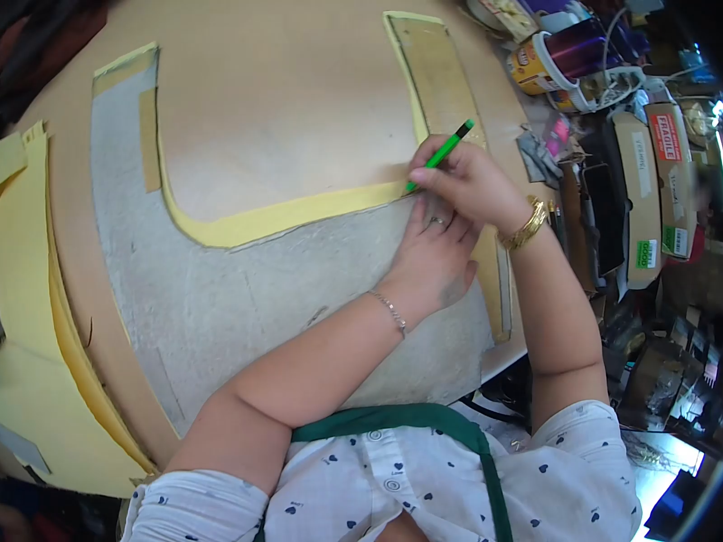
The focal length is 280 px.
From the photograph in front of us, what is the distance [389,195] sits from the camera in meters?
0.28

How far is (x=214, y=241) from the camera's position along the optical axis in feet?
0.76

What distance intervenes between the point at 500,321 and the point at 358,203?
0.815ft

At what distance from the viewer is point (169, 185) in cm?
21.0

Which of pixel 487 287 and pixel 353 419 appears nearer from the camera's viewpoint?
pixel 353 419

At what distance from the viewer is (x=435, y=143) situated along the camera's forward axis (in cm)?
22.2

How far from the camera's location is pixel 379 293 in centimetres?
25.1

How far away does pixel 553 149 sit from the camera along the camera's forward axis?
0.33 m

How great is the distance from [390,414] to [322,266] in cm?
15.4

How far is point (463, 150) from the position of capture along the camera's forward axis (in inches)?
8.15

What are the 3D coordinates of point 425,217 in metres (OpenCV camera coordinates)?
(0.068, -0.056, 0.285)

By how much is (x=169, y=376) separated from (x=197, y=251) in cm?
14.4

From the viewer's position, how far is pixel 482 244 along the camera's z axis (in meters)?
0.33

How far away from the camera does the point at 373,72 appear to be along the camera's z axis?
0.25 metres

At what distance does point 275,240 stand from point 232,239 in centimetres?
4.1

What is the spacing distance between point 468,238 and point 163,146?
1.083 feet

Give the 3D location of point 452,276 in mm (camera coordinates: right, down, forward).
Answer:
(88, 5, 260)

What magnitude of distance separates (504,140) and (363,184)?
0.735 ft

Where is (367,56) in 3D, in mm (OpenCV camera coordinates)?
(13, -241, 245)
